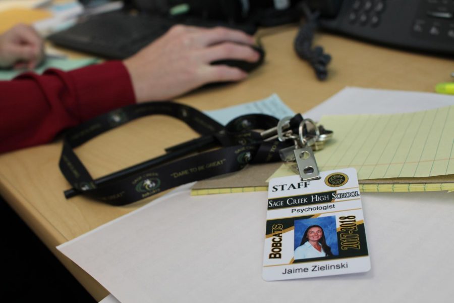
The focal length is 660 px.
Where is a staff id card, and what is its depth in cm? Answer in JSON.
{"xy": [315, 228], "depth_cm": 39.5}
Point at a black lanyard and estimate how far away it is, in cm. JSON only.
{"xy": [172, 160], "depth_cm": 50.5}
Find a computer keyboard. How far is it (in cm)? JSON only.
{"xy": [123, 33], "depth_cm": 80.3}
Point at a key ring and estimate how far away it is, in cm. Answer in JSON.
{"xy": [302, 130], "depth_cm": 46.5}
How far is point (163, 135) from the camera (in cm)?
55.3
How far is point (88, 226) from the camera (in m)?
0.45
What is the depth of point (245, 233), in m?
0.41
